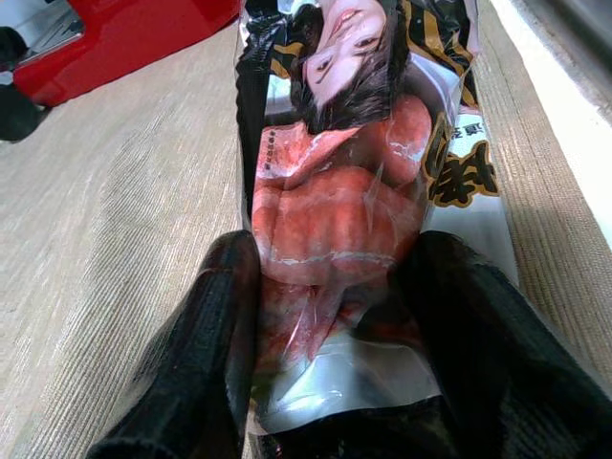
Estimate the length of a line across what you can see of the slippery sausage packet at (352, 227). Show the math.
Real span ≈ 6.7 cm
Opposite edges: (252, 231), (505, 223)
Span in the image = √((505 - 252)² + (231 - 223)²) = 253 px
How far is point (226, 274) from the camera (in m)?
0.077
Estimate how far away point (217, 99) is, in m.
0.212
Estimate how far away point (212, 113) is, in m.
0.204
